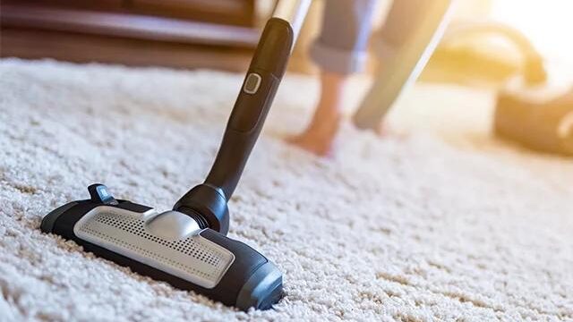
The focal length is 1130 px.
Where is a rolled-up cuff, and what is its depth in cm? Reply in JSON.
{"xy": [337, 59], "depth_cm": 286.4}
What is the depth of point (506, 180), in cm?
291.1
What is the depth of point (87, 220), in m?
1.929
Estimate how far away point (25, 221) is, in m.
1.993
